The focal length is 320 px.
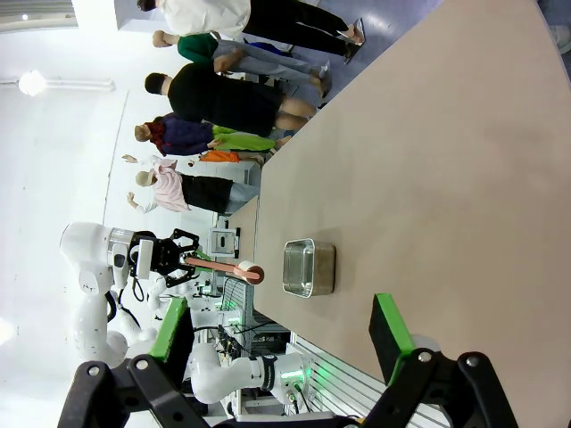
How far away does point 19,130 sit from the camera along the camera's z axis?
3.79 meters

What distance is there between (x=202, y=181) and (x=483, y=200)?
3.25 metres

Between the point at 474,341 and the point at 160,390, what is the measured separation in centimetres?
36.9

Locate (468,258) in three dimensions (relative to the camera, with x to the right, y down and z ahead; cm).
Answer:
(22.4, 4.8, 35.4)

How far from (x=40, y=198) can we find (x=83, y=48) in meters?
2.30

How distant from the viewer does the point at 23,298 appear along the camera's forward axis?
359.3 centimetres

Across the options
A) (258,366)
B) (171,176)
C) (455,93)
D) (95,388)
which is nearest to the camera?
(95,388)

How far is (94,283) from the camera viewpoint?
618 millimetres

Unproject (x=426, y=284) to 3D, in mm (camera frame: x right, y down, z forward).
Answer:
(195, 93, 422)

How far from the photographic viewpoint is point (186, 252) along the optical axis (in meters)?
0.75

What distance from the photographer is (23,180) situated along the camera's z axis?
3.78m

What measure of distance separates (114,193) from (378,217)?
4718 mm

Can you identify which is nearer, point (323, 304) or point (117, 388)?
point (117, 388)

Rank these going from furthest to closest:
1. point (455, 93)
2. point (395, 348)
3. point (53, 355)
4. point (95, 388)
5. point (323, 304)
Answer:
1. point (53, 355)
2. point (323, 304)
3. point (455, 93)
4. point (395, 348)
5. point (95, 388)

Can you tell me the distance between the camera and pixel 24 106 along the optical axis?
150.91 inches

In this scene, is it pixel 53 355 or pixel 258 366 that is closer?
pixel 258 366

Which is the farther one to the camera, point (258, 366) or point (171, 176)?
point (171, 176)

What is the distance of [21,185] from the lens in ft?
12.36

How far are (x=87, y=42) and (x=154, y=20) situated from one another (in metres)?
1.03

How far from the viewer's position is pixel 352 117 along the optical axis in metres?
0.67

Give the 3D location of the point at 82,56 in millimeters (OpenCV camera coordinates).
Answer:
(-3017, -2394, 3681)

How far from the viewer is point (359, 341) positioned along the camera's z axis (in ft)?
1.82

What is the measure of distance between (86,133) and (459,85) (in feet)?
17.32
